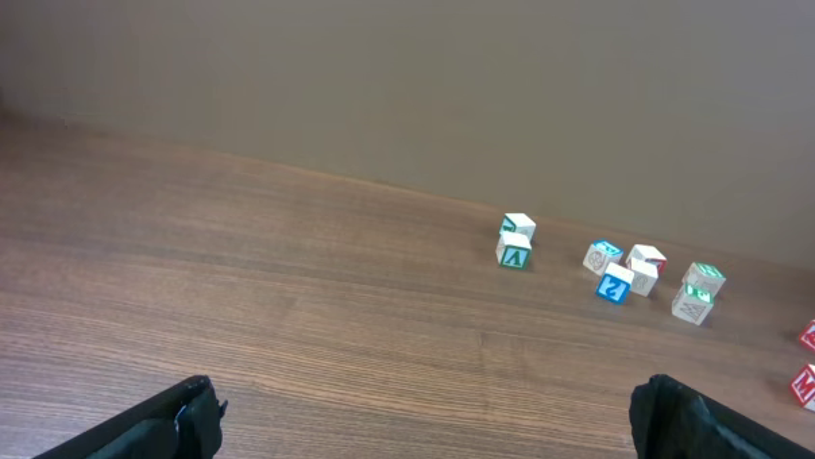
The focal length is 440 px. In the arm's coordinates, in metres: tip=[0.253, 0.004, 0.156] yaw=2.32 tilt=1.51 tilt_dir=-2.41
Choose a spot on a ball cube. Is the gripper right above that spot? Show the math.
Ball cube: pixel (514, 245)
Going straight down, the gripper lands: below the image
Gap right in the image ≈ 0.126 m
Gap up in the image ≈ 0.356 m
Image right, in the arm's axes = (cos(yaw), sin(yaw)) = (cos(2.32), sin(2.32)) = (-0.681, 0.732)
Image up, in the arm's axes = (-sin(yaw), cos(yaw)) = (-0.732, -0.681)
Move = gap right × image right + gap up × image up = 0.126 × (-0.681, 0.732) + 0.356 × (-0.732, -0.681) = (-0.346, -0.150) m
Target = tip + move = (0.253, 0.004) + (-0.346, -0.150) = (-0.093, -0.146) m
Distance to move = √((-0.346)² + (-0.150)²) = 0.377 m
Lined up (within 0.02 m)? 0.377 ≥ 0.02, so no
